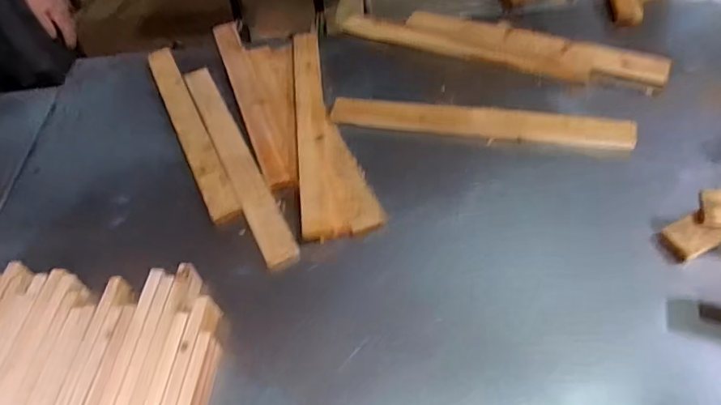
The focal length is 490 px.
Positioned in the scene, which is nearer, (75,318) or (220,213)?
(75,318)

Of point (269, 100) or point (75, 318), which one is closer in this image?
point (75, 318)

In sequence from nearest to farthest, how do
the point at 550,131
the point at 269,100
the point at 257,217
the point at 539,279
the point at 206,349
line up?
the point at 206,349
the point at 539,279
the point at 257,217
the point at 550,131
the point at 269,100

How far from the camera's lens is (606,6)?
3.555 feet

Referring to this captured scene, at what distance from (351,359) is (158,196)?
43.2 centimetres

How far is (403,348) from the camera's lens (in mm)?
624

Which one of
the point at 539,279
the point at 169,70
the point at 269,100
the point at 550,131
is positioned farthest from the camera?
the point at 169,70

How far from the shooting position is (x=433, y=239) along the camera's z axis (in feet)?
2.49

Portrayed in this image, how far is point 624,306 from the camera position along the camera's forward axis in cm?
63.7

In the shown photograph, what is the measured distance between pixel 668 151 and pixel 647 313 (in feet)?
1.08

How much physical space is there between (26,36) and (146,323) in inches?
34.89

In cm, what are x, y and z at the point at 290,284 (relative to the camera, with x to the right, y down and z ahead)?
(-9.9, 11.6, 68.5)

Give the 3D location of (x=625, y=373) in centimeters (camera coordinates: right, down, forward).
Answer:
(31.9, 20.7, 58.5)

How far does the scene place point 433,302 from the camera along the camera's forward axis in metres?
0.67

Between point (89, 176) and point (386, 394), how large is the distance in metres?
0.63

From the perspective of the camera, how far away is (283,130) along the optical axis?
2.852 feet

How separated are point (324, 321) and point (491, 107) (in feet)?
1.65

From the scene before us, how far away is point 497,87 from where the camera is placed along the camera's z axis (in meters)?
0.92

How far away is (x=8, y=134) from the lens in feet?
3.04

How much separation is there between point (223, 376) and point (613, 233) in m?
0.59

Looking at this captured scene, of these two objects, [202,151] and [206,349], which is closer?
[206,349]

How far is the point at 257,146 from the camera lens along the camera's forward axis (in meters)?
0.85

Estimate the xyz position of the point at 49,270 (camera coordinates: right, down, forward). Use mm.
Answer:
(-439, 96, 685)
